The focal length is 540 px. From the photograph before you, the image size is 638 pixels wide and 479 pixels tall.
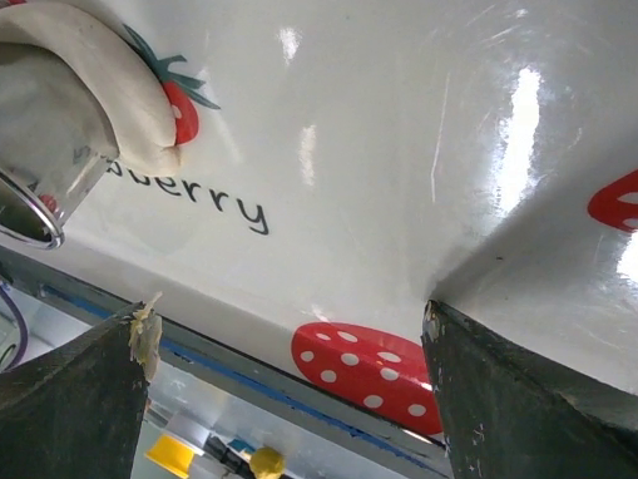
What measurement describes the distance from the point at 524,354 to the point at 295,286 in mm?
92

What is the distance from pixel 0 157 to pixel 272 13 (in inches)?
2.72

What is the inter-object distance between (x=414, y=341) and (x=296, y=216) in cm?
6.3

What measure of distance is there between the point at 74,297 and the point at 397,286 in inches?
12.65

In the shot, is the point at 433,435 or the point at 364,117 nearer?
the point at 364,117

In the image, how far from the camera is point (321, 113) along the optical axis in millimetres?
106

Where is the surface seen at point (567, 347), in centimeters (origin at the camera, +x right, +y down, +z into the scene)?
(6.1, 2.7, 13.5)

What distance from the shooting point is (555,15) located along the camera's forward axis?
71 millimetres

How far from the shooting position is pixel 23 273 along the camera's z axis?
0.421 m

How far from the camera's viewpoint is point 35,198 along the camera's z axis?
4.78 inches

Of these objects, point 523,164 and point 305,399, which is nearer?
point 523,164

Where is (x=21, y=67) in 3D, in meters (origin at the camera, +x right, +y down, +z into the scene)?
(-0.068, -0.039, 0.120)

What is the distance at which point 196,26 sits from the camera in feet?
0.333

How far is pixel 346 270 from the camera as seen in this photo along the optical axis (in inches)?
6.16

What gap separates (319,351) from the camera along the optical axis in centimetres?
22.1

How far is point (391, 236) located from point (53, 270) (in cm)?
30.9

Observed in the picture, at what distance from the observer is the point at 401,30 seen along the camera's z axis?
0.271ft

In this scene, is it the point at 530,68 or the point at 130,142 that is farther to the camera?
the point at 130,142

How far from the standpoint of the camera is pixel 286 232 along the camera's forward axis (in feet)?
0.503

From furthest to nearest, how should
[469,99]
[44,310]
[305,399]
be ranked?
1. [44,310]
2. [305,399]
3. [469,99]

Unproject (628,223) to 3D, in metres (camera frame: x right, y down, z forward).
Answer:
(0.052, -0.003, 0.094)

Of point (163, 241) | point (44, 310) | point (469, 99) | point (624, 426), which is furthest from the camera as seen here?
point (44, 310)

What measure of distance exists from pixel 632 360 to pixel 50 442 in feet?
0.400
